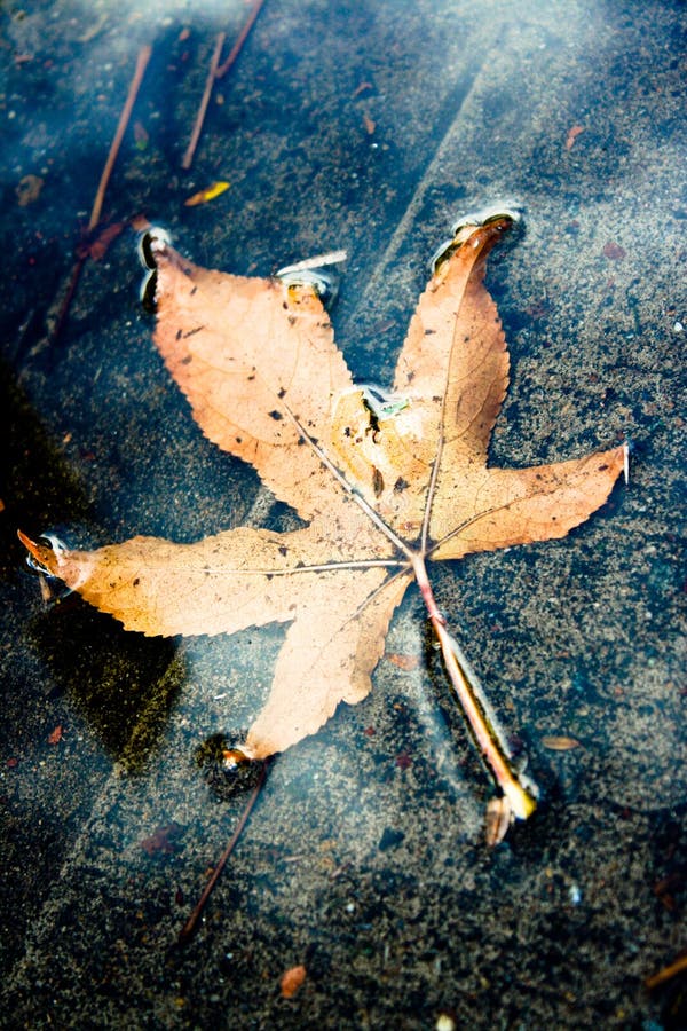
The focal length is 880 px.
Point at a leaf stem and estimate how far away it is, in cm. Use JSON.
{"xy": [476, 707], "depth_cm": 16.8}
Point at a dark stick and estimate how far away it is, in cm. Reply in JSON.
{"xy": [102, 190], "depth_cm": 25.8}
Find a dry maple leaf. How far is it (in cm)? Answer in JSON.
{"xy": [338, 485], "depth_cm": 17.8}
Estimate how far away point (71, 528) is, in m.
0.211
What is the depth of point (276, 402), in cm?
18.2
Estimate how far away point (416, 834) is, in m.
0.165
